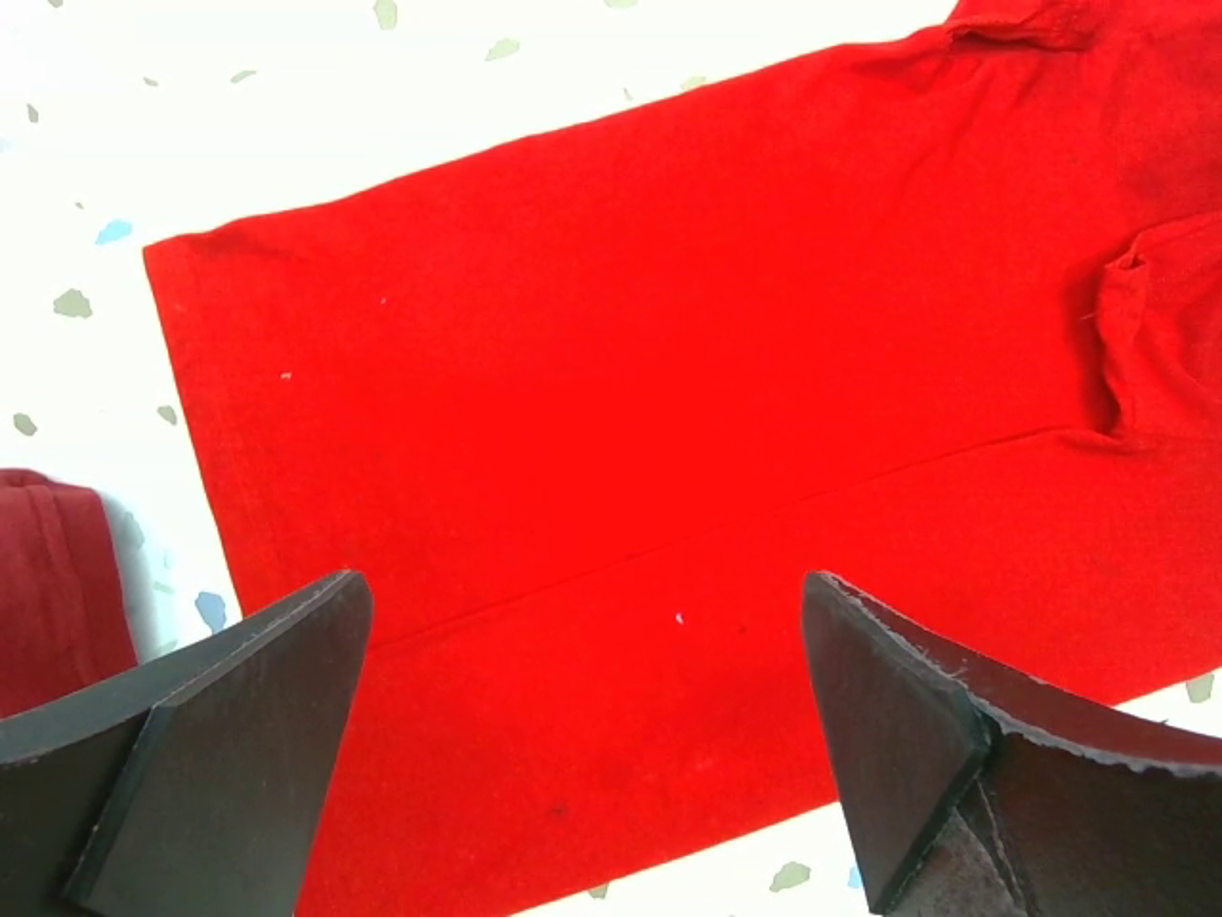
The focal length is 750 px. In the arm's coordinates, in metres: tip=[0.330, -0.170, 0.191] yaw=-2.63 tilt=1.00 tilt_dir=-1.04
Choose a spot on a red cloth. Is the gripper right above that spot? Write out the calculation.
Red cloth: at (587, 383)
Going straight down, the gripper lands at: (612, 583)
Gap right in the picture: about -0.012 m
Gap up in the picture: about 0.088 m
Picture right, in the arm's axes = (cos(yaw), sin(yaw)) = (cos(-2.63), sin(-2.63)) = (-0.872, -0.490)
Picture up, in the arm's axes = (-sin(yaw), cos(yaw)) = (0.490, -0.872)
Move = gap right * picture right + gap up * picture up = -0.012 * (-0.872, -0.490) + 0.088 * (0.490, -0.872) = (0.054, -0.071) m
Target = tip + move = (0.330, -0.170) + (0.054, -0.071) = (0.384, -0.241) m
Distance to move = sqrt(0.054^2 + (-0.071)^2) = 0.089 m
Lined up (within 0.02 m)? 0.089 >= 0.02, so no
